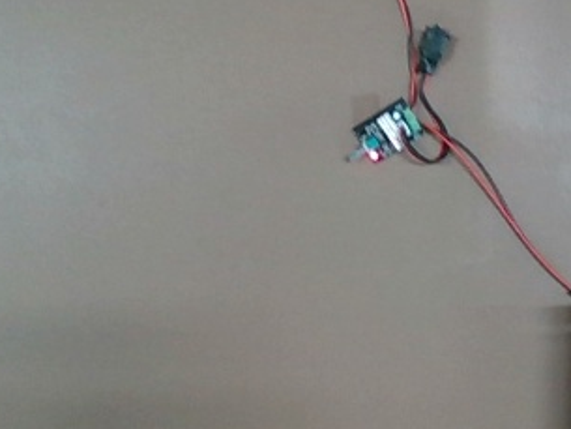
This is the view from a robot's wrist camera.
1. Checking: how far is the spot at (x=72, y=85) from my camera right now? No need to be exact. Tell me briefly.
I'd say 25 in.
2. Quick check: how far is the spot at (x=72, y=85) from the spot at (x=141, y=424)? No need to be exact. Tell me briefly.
About 12 in.
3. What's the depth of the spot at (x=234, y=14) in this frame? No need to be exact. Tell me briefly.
Depth: 24 in.
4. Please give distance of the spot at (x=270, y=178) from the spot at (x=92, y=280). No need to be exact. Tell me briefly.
Close to 7 in.
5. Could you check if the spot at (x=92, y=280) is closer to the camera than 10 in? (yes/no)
no
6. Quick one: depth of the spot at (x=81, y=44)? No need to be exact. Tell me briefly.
Around 25 in.
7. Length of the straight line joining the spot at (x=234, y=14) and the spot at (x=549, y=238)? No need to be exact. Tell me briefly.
The distance is about 13 in.
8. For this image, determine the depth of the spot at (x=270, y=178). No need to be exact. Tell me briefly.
Close to 24 in.
